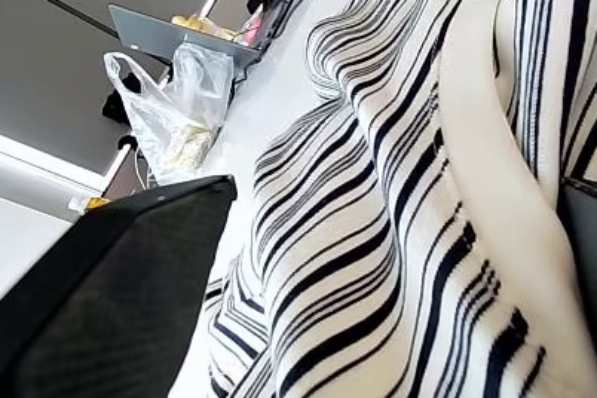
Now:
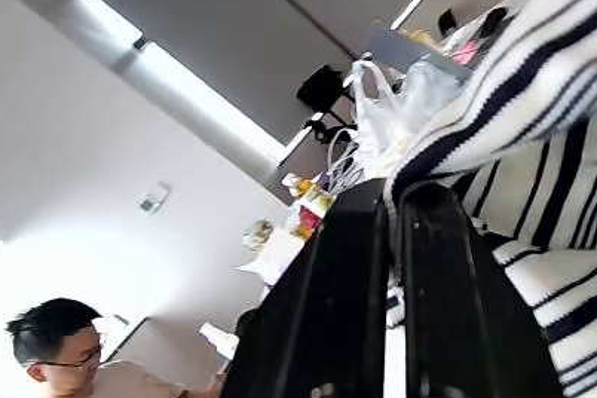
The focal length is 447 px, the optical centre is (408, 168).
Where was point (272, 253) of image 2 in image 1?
hidden
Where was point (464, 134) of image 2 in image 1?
moved
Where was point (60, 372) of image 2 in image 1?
out of view
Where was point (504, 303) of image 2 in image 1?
on the gripper
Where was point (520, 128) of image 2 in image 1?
moved
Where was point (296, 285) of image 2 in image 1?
on the gripper
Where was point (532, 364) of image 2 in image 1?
on the gripper
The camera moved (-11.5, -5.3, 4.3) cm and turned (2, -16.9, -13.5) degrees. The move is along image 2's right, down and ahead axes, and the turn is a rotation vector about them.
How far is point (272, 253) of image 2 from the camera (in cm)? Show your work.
Match in image 1: hidden, so can't triangulate
Estimated depth ≈ 81.6 cm
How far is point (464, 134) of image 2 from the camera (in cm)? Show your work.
Match in image 1: it moved, so can't triangulate
Estimated depth ≈ 8.7 cm
